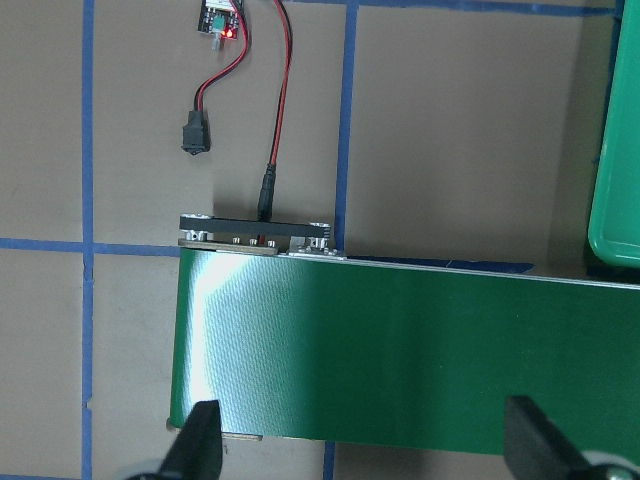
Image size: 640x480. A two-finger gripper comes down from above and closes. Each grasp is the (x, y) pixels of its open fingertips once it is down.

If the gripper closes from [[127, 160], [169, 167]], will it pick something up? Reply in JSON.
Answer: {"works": false, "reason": "misses"}

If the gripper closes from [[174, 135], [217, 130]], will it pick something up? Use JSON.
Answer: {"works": true}

